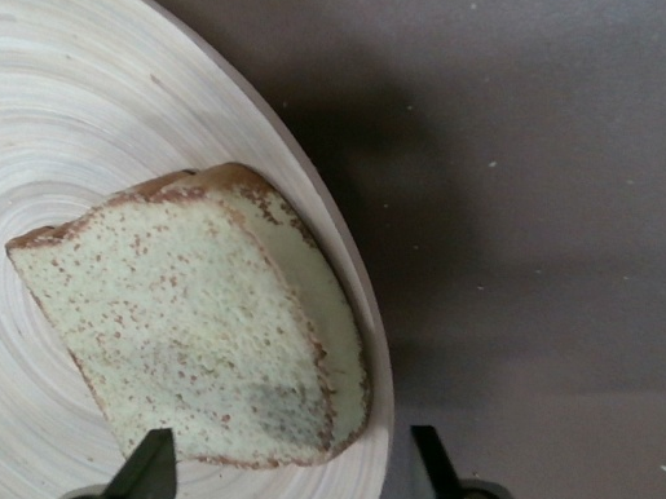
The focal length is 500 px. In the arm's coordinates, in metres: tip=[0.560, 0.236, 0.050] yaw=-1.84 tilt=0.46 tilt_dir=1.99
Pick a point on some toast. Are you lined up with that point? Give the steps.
Toast: pixel (193, 325)
Spot straight below the gripper: (294, 439)
Error right in the image ≈ -0.038 m
Error up in the image ≈ 0.033 m
Image right, in the arm's axes = (cos(yaw), sin(yaw)) = (cos(-1.84), sin(-1.84)) = (-0.266, -0.964)
Image up, in the arm's axes = (-sin(yaw), cos(yaw)) = (0.964, -0.266)
Move = error right * image right + error up * image up = -0.038 * (-0.266, -0.964) + 0.033 * (0.964, -0.266) = (0.042, 0.028) m
New position = tip + move = (0.560, 0.236) + (0.042, 0.028) = (0.602, 0.264) m
Distance to move = sqrt(0.042^2 + 0.028^2) = 0.050 m
Lined up (within 0.02 m)? 0.050 >= 0.02, so no
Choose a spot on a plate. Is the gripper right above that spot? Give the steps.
Plate: pixel (13, 104)
Spot straight below the gripper: (294, 439)
Error right in the image ≈ -0.123 m
Error up in the image ≈ 0.101 m
Image right, in the arm's axes = (cos(yaw), sin(yaw)) = (cos(-1.84), sin(-1.84)) = (-0.266, -0.964)
Image up, in the arm's axes = (-sin(yaw), cos(yaw)) = (0.964, -0.266)
Move = error right * image right + error up * image up = -0.123 * (-0.266, -0.964) + 0.101 * (0.964, -0.266) = (0.130, 0.092) m
New position = tip + move = (0.560, 0.236) + (0.130, 0.092) = (0.690, 0.328) m
Distance to move = sqrt(0.130^2 + 0.092^2) = 0.159 m
Lined up (within 0.02 m)? 0.159 >= 0.02, so no
